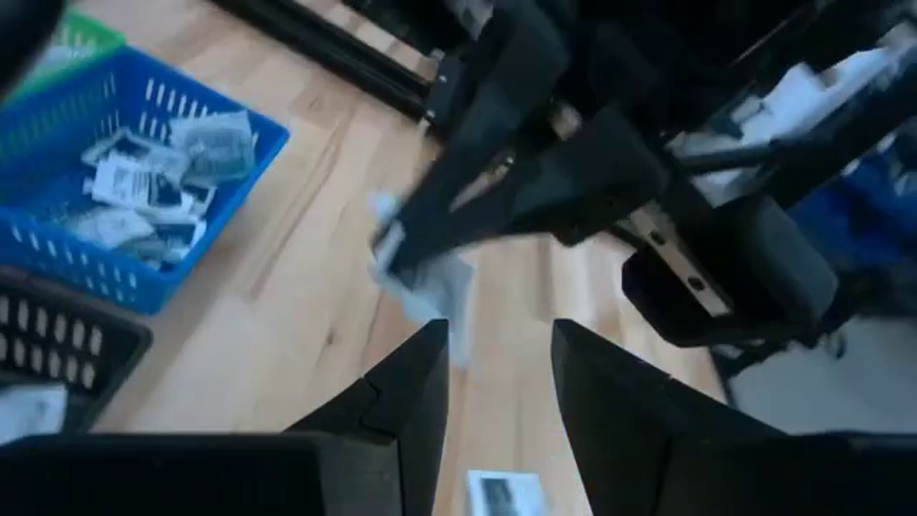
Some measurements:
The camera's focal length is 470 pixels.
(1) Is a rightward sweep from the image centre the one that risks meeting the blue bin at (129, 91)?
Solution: no
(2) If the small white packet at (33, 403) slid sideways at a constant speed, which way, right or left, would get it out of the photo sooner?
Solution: left
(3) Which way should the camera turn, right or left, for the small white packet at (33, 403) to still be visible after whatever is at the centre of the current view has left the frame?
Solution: left
